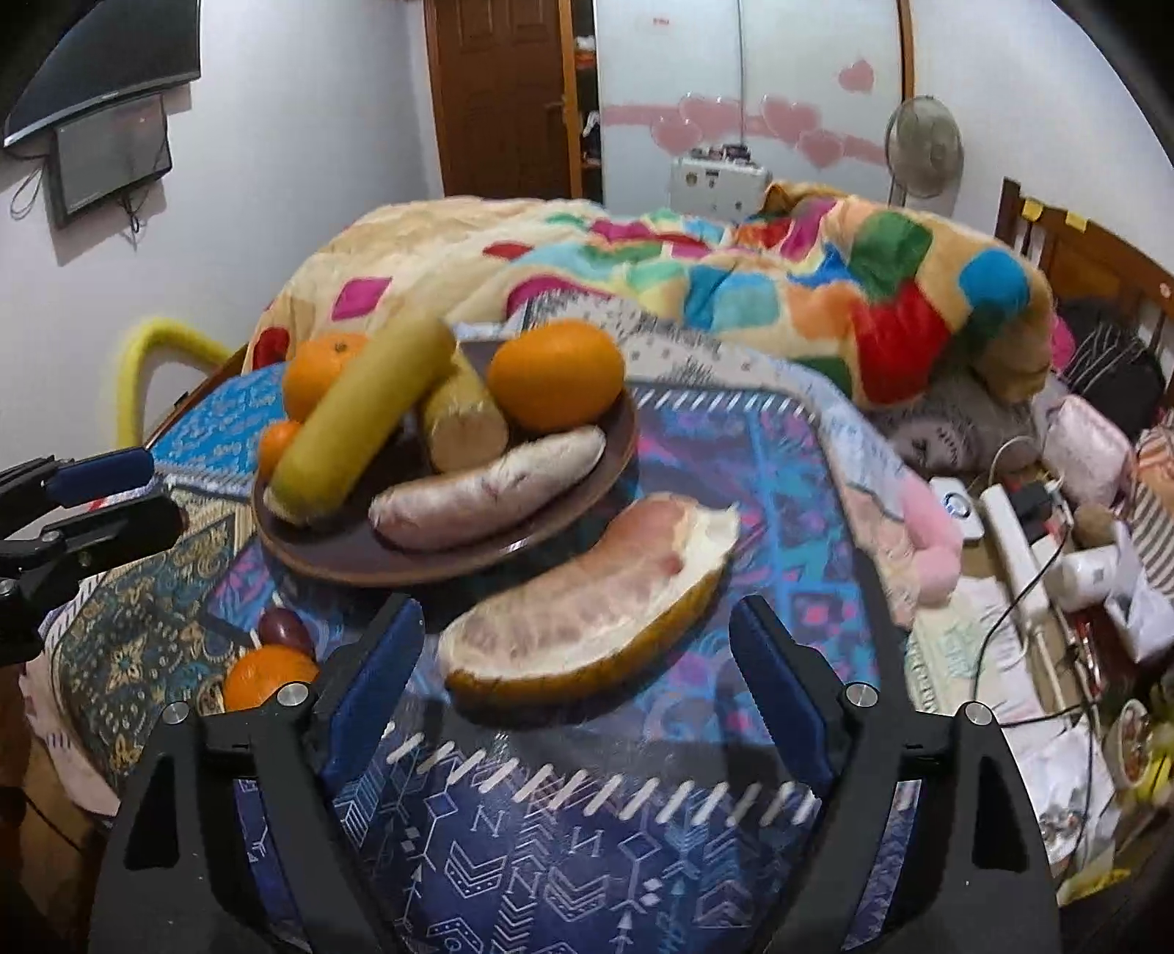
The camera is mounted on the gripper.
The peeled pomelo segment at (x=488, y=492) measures 2.3 cm across.
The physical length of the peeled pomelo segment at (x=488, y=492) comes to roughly 9.0 cm.
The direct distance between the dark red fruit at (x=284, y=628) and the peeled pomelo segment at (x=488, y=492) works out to 9.0 cm.
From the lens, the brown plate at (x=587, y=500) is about 16.3 cm away.
